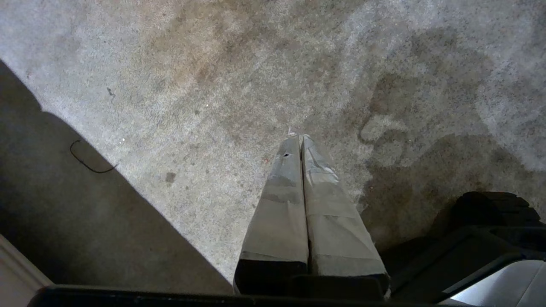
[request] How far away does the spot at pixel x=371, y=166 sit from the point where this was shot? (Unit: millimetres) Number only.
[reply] 508
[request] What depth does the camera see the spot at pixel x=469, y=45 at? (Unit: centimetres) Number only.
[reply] 45.8
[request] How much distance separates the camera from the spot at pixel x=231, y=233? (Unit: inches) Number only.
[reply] 21.7
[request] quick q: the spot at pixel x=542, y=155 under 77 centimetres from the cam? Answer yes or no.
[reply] Yes.
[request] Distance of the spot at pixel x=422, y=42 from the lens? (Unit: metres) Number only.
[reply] 0.462
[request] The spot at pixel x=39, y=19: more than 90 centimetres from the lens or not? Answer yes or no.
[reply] No.
